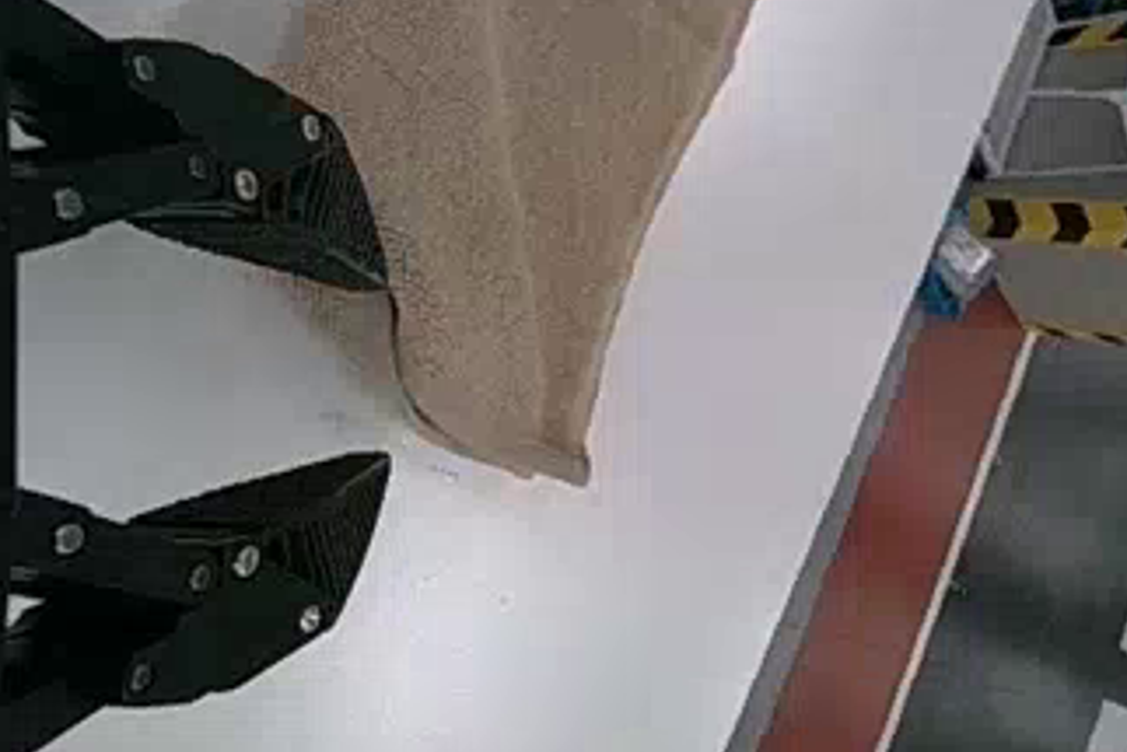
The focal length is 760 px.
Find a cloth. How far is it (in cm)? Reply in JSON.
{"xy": [512, 71], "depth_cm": 26.9}
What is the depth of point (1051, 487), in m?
3.60
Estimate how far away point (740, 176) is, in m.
0.37
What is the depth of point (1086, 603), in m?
4.61
